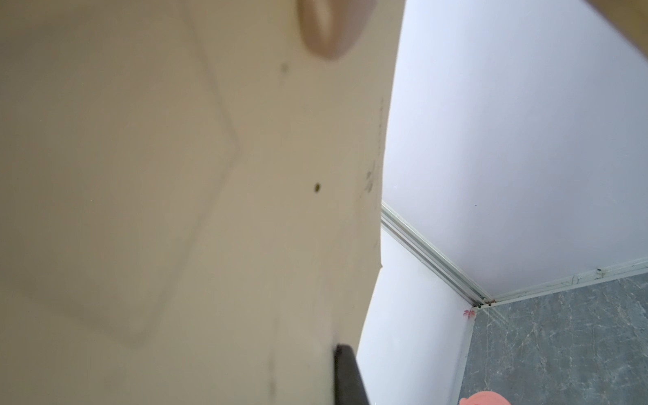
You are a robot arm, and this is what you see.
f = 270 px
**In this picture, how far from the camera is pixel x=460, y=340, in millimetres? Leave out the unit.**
637

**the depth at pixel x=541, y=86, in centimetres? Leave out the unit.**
37.4

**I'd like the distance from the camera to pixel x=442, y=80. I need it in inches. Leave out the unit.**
17.2

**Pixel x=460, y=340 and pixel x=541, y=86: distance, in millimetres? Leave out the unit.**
525

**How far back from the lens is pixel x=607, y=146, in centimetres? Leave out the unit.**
37.0

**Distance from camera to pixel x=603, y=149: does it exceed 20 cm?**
Yes

